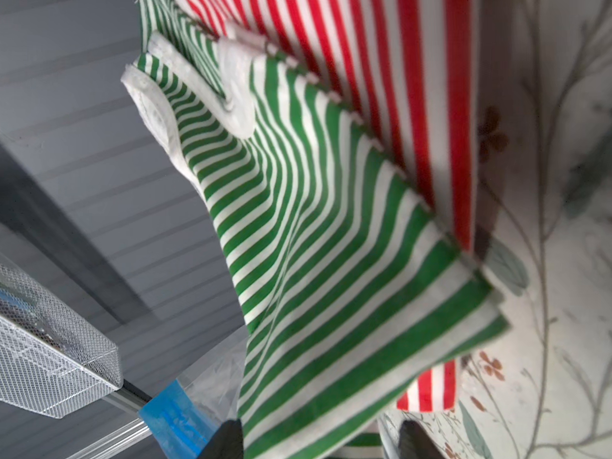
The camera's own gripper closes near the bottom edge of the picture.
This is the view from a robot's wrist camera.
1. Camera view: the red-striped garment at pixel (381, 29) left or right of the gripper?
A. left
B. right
B. right
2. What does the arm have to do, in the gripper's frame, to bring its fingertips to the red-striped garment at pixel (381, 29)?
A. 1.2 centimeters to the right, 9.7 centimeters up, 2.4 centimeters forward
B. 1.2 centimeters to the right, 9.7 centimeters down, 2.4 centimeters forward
A. 1.2 centimeters to the right, 9.7 centimeters up, 2.4 centimeters forward
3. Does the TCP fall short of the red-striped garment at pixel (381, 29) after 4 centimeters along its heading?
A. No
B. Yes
A. No
